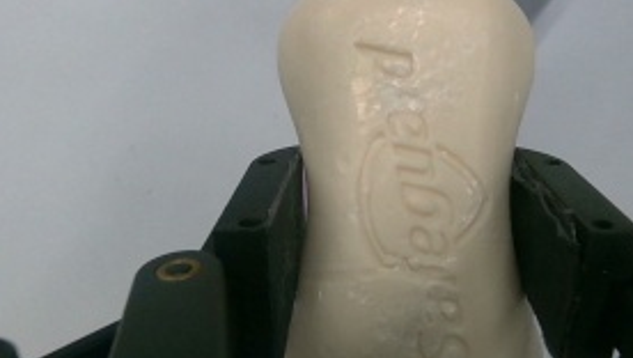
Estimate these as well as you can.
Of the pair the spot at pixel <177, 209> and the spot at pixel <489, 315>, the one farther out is the spot at pixel <177, 209>.
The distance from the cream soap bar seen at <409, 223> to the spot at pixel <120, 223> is 0.173 m.
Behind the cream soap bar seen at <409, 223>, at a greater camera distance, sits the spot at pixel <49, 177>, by 0.148 m.
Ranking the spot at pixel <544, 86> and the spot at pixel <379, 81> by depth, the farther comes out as the spot at pixel <544, 86>.
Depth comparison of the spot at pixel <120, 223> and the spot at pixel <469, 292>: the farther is the spot at pixel <120, 223>.
